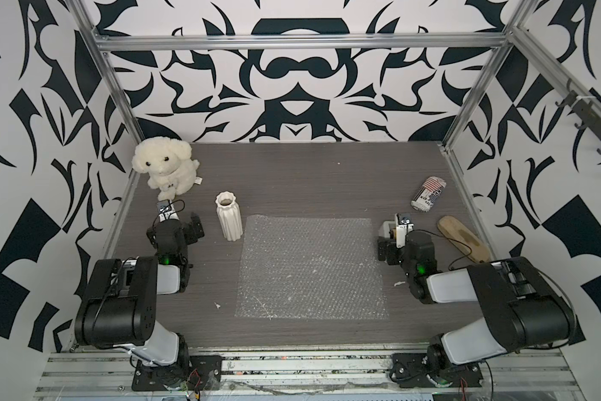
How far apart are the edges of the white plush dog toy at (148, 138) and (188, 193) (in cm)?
22.7
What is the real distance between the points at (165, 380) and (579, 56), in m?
1.172
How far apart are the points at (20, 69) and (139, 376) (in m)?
0.735
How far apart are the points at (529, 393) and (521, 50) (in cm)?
84.6
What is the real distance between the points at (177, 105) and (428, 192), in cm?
90.0
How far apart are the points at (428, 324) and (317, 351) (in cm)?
29.0
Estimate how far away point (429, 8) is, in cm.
89.1
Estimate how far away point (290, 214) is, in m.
1.024
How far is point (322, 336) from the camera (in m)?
0.817
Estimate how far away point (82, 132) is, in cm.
91.0
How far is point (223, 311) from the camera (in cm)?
85.1
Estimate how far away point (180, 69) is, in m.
1.026
